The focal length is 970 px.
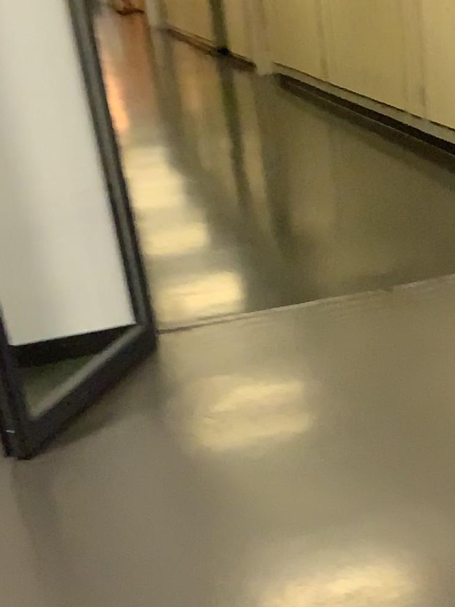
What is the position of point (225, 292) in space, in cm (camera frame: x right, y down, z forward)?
(-1, -5, 436)

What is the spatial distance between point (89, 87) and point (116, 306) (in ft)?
2.68

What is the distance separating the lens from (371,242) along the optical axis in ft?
14.4

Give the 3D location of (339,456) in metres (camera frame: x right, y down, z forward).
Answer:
(0.32, 0.44, 2.75)

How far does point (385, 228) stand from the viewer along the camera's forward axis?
4440 mm

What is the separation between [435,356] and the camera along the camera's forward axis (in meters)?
3.37

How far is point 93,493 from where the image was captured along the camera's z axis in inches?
110

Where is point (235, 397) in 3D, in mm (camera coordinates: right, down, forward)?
(25, 319, 3272)

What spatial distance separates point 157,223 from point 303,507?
9.10 ft

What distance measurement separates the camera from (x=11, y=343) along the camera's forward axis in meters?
3.75

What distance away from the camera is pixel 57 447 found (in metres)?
3.12

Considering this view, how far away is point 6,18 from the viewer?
3498mm

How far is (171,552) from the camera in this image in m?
2.41

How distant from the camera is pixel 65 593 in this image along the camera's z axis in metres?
2.31
